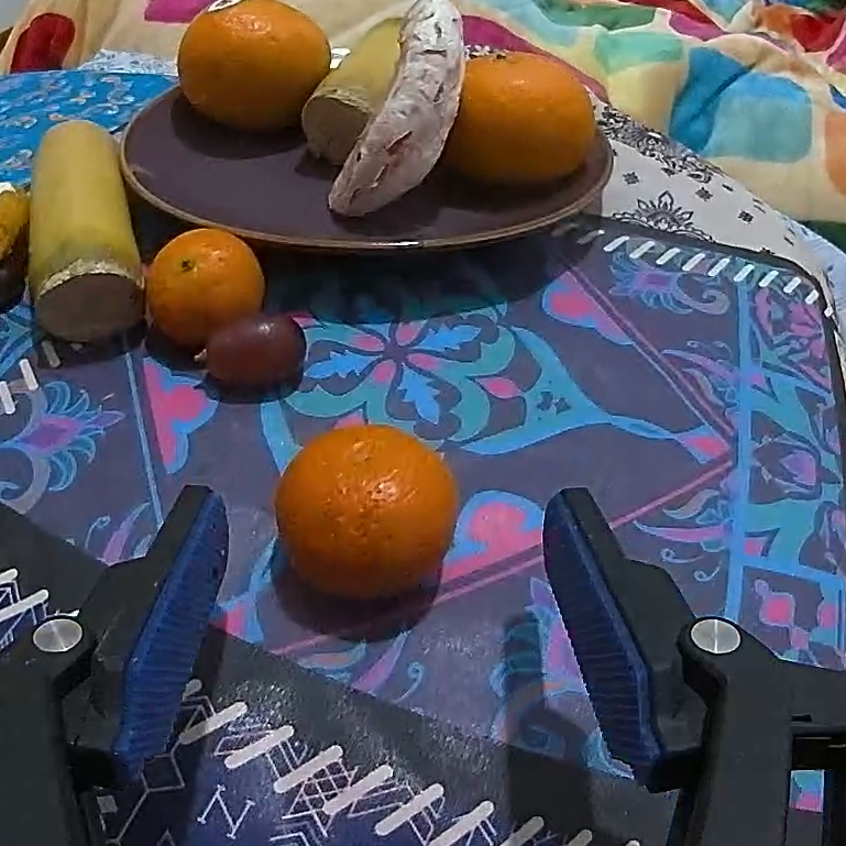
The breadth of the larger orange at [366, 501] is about 4cm.
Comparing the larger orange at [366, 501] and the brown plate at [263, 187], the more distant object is the brown plate.
